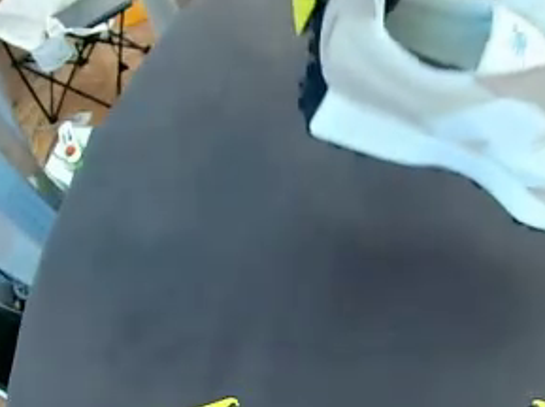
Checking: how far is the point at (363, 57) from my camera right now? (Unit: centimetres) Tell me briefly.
20.2 centimeters, roughly.
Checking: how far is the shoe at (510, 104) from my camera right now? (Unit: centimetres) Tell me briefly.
17.5 centimeters, roughly.
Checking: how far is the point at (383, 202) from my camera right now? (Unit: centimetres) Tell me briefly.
38.5 centimeters, roughly.
